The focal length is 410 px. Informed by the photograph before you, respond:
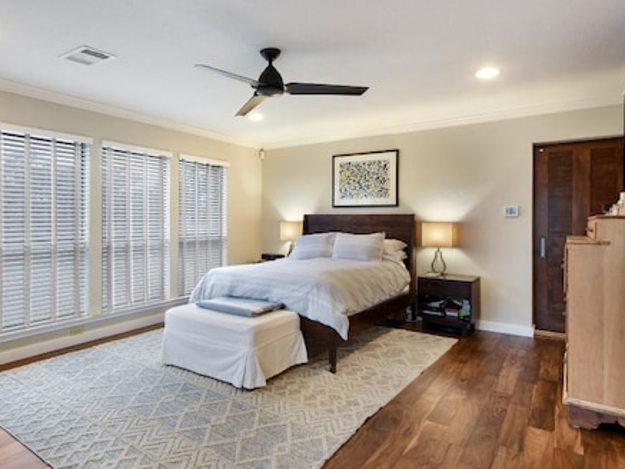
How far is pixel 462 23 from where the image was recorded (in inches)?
108

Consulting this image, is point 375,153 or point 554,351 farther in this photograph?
point 375,153

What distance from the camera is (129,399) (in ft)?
9.23

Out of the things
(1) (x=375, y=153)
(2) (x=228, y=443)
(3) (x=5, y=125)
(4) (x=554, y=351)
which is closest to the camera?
(2) (x=228, y=443)

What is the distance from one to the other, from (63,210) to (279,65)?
2.63 m

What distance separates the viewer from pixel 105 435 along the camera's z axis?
235 cm

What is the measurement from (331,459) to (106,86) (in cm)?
365

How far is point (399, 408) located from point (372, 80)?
275cm

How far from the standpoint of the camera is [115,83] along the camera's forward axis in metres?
3.60

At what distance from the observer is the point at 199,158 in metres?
5.45

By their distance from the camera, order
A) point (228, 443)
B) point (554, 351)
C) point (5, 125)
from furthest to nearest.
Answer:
point (554, 351) > point (5, 125) > point (228, 443)

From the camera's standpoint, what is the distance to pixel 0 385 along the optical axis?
2.96m

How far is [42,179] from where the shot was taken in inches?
146

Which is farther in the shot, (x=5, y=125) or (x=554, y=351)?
(x=554, y=351)

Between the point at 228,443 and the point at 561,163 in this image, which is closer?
the point at 228,443

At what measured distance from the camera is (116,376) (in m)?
3.21

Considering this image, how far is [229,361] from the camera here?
10.2ft

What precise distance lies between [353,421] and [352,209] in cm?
355

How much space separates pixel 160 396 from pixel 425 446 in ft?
5.89

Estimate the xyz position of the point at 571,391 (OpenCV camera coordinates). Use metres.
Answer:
(1.58, 0.97, 2.77)

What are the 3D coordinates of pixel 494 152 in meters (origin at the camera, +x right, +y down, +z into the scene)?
(2.05, -0.95, 4.92)

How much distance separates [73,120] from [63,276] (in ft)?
5.36

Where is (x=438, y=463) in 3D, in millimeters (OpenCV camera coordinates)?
(648, 1210, 2278)
